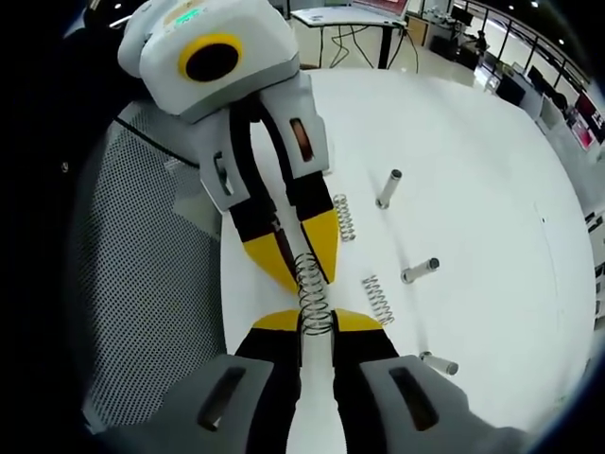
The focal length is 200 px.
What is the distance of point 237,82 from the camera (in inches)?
2.99

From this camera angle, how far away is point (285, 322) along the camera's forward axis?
3.61 inches

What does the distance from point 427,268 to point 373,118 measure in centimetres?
27.0

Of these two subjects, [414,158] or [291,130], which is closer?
[291,130]

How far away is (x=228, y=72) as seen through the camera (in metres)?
0.062

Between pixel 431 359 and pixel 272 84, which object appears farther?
pixel 431 359

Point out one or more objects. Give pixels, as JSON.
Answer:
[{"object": "grey mesh chair", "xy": [142, 283]}]

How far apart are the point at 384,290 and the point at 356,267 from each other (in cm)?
3.9

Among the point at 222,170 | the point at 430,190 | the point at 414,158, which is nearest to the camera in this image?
the point at 222,170

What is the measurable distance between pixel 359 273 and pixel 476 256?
0.546 feet

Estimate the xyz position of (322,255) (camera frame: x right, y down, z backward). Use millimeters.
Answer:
(7, 18, -118)

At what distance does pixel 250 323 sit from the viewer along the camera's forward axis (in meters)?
0.182

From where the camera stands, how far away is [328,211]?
11.1 centimetres

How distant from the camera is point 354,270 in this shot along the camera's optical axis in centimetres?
20.0

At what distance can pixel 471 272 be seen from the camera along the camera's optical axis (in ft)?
0.607

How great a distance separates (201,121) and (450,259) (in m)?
0.273

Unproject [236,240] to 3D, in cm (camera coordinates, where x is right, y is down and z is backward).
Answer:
(-8.6, 1.9, -22.1)

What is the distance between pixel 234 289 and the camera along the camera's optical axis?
0.198 meters
